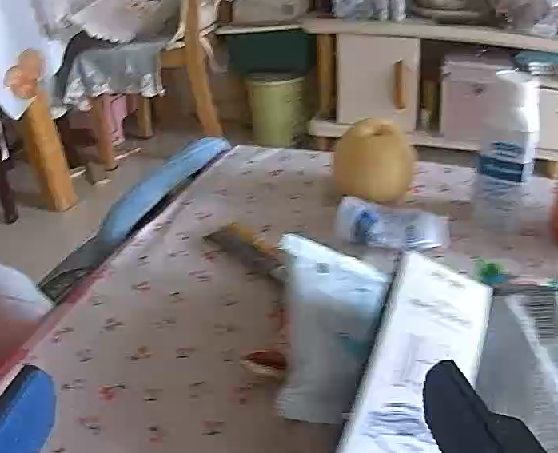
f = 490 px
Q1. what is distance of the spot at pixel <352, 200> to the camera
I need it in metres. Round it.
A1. 0.41 metres from the camera.

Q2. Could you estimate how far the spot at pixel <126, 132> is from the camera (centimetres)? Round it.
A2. Roughly 189 centimetres from the viewpoint.

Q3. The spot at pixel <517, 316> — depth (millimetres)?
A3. 259 millimetres or so.

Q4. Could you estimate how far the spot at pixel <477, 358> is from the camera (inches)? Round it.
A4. The depth is 10 inches.

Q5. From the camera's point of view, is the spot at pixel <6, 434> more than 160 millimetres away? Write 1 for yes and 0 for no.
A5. 0

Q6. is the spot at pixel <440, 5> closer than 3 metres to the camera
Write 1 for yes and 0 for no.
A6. 1

